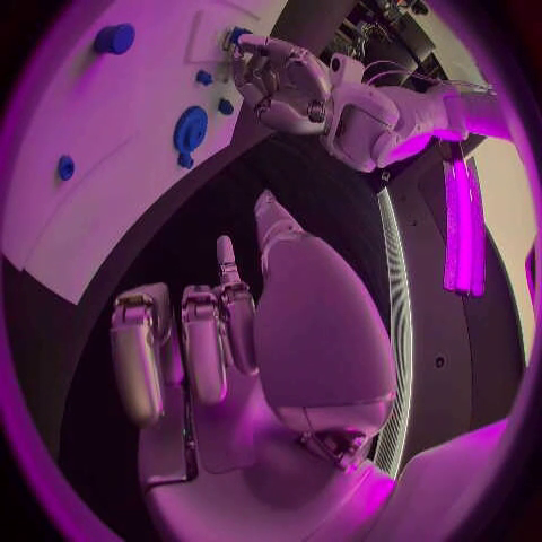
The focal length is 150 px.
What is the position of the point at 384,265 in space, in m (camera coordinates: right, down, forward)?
(1.383, -0.047, 1.478)

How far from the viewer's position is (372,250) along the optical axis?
55.97 inches

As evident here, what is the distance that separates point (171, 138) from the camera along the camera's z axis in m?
0.150

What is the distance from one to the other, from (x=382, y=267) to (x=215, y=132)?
1.854 m

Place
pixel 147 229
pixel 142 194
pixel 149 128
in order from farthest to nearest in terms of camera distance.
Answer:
pixel 147 229 > pixel 142 194 > pixel 149 128

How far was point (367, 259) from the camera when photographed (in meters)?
1.307

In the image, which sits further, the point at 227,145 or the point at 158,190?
the point at 227,145

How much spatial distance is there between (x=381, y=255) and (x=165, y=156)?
6.632 ft

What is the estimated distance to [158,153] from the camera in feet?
0.479

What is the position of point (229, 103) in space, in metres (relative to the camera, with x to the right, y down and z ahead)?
(-0.060, -0.217, 0.185)

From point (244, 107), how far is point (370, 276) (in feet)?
4.797

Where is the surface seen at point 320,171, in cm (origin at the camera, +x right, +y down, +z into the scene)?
(54.8, -82.3, 138.6)

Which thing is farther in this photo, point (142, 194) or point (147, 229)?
point (147, 229)

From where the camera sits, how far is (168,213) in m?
0.271

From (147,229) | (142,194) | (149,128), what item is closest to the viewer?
(149,128)

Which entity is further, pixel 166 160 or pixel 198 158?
pixel 198 158

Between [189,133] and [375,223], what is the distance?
2.315m

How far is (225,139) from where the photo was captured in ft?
0.926

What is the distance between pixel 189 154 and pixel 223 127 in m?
0.103

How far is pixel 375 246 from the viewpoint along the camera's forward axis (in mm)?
1500

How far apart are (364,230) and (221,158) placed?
5.365ft

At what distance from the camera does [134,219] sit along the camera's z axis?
6.77 inches

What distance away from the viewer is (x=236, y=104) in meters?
0.224
